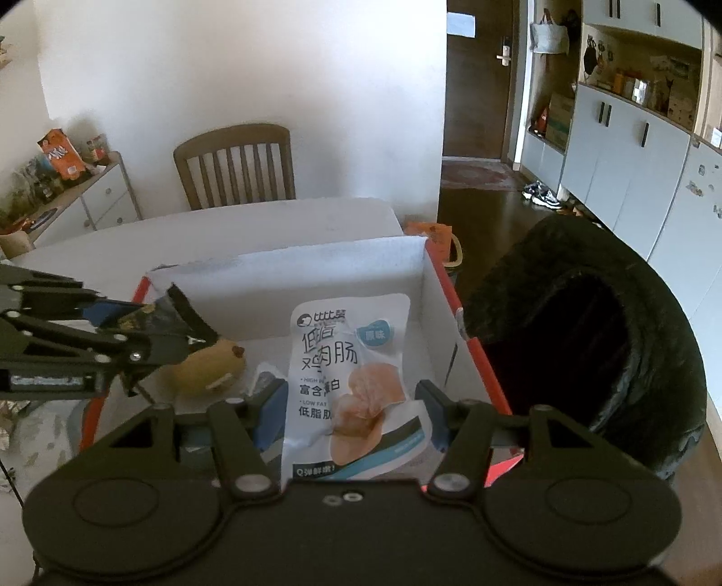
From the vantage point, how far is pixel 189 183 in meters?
1.105

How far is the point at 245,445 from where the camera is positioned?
71 mm

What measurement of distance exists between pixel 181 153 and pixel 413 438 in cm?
126.7

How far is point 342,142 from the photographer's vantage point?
3.673 feet

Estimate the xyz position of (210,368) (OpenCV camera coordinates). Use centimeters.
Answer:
(-13.1, 5.5, 28.5)

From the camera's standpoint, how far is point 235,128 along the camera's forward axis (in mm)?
1007

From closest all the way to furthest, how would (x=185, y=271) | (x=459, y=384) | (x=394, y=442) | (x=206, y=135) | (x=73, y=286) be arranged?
(x=394, y=442), (x=73, y=286), (x=459, y=384), (x=185, y=271), (x=206, y=135)

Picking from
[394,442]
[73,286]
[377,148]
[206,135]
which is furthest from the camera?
[377,148]

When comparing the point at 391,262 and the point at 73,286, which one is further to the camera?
the point at 391,262

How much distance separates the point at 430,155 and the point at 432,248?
104.8cm

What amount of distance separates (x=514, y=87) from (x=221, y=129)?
2493 mm

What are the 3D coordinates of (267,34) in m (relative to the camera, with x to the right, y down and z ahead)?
(-0.285, -0.905, 0.805)

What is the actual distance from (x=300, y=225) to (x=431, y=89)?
2.826 ft

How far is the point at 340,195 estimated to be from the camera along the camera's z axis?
49.96 inches

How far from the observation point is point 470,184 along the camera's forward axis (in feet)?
7.704

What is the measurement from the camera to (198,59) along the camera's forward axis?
82.8cm

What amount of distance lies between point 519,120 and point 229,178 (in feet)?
8.000

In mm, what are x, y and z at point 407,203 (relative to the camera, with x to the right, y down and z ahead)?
(216, -426, 1310)

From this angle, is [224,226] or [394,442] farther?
[224,226]

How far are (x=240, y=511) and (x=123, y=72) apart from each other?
144.3 centimetres

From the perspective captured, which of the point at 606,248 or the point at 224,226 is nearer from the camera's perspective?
the point at 606,248

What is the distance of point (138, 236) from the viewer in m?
0.552

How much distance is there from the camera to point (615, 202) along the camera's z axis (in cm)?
146.1
